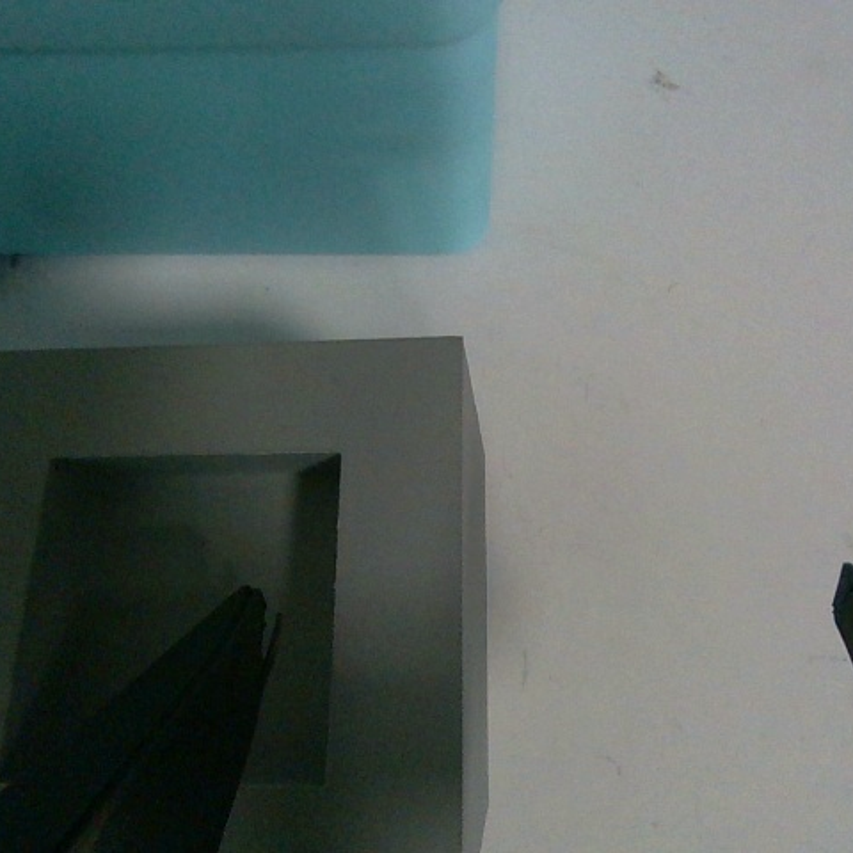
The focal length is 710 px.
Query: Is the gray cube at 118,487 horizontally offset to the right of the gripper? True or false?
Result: false
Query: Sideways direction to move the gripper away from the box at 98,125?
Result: right
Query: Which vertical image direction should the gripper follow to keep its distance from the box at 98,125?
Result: down
